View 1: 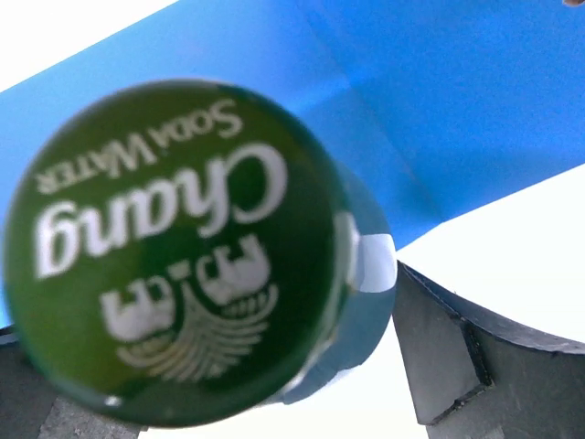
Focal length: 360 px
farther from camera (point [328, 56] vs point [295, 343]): point [328, 56]
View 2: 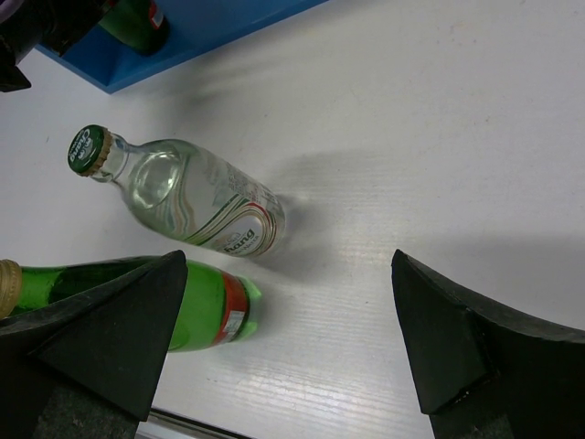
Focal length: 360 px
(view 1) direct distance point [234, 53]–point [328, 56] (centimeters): 4.9
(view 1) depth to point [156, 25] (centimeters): 19.2
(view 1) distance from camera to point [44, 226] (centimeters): 5.3
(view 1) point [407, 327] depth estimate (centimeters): 12.2
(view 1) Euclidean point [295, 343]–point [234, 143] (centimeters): 3.1
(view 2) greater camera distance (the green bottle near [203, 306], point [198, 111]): point [198, 111]
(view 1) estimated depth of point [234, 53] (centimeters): 18.5
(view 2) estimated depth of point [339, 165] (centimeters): 30.3
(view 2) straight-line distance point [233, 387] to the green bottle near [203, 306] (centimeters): 8.6
